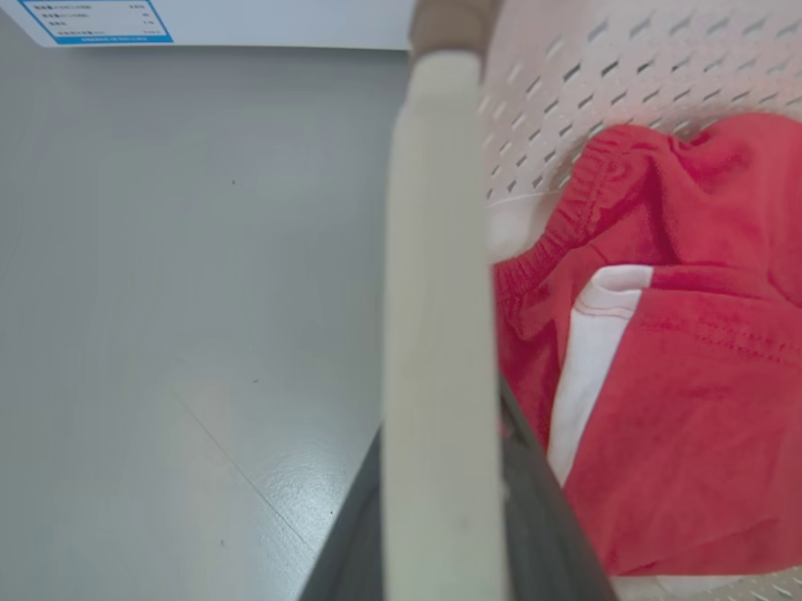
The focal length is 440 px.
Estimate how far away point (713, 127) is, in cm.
15.6
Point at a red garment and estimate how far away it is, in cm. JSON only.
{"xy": [773, 407], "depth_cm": 14.0}
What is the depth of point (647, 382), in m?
0.145
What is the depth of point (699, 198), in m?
0.141
